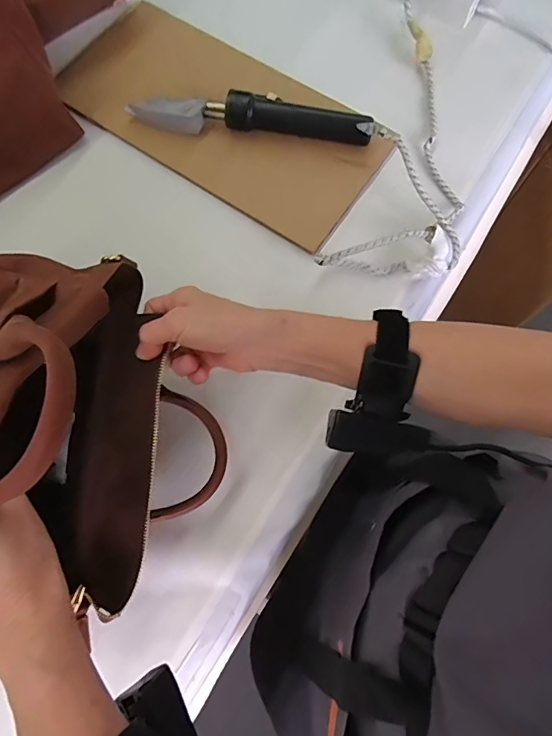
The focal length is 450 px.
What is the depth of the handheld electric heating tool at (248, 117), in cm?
50.2
